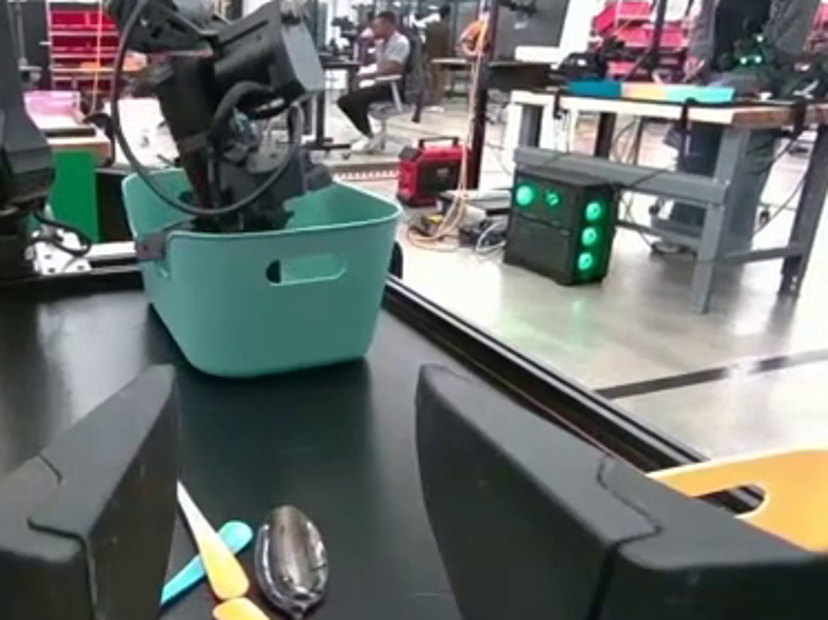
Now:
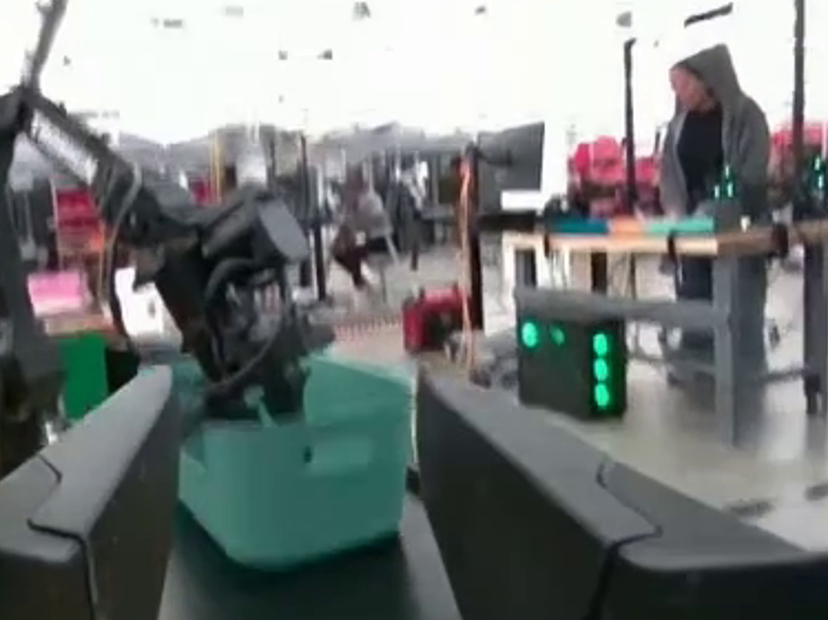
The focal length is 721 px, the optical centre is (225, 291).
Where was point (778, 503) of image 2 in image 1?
[733, 372]
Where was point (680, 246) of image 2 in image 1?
[694, 115]
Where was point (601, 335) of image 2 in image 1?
[595, 203]
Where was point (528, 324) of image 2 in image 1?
[523, 185]
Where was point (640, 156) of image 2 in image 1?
[669, 18]
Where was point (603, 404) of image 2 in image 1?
[584, 268]
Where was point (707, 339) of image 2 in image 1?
[699, 212]
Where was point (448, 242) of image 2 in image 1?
[455, 95]
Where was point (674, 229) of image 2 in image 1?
[690, 96]
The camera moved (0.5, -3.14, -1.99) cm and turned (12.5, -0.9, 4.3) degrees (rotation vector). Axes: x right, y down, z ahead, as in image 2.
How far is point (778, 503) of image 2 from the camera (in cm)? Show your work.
In image 1: (733, 372)
Lens distortion: small
Without the rotation = (733, 372) rotated by (-12.5, 0.9, -4.3) degrees = (784, 498)
Shift in x = 784 - 778 = 6 px, too small to triangulate
Depth by eye ≈ 239.0 cm
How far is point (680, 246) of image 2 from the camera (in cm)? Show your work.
In image 1: (694, 115)
Lens distortion: small
Without the rotation = (694, 115) rotated by (-12.5, 0.9, -4.3) degrees = (686, 241)
Shift in x = 686 - 680 = 6 px, too small to triangulate
Depth by eye ≈ 286.0 cm
